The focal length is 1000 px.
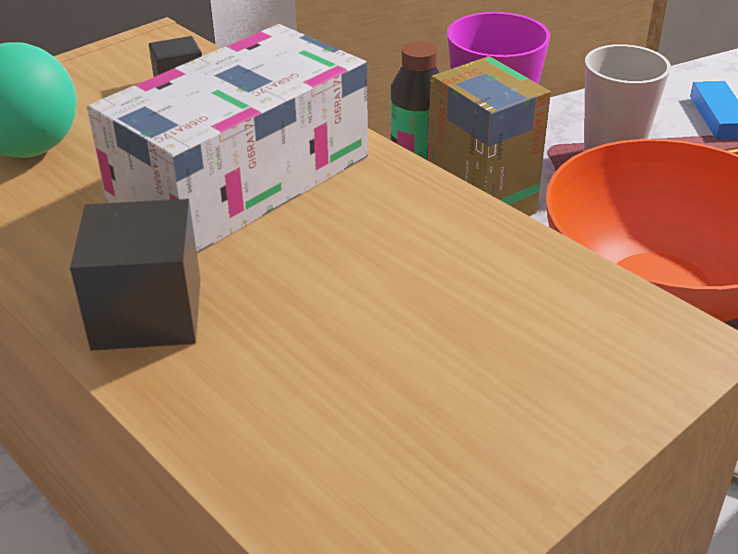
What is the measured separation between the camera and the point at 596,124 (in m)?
0.882

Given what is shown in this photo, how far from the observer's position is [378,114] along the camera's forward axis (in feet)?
9.199

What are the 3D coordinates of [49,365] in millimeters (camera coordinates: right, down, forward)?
(-153, 42, 481)

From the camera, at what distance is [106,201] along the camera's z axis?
562mm

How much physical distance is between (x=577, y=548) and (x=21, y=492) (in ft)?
1.251

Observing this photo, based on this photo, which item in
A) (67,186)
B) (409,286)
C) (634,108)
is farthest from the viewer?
(634,108)

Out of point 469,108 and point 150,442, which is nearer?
point 150,442

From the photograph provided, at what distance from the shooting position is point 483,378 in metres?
0.454

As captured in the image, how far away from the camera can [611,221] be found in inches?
32.26

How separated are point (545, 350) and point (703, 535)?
0.160 m

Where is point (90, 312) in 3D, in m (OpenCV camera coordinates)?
(-0.126, 0.016, 0.456)

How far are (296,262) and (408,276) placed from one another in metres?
0.059

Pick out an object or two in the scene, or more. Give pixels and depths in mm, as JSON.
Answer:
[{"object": "box", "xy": [490, 130], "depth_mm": 775}, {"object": "bowl", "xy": [657, 215], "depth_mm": 824}, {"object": "block", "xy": [717, 107], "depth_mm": 969}]

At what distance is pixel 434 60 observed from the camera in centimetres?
85.6

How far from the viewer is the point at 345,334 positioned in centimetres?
47.7

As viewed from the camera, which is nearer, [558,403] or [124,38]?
[558,403]

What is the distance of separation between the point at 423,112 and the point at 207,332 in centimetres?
44.4

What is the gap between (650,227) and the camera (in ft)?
2.700
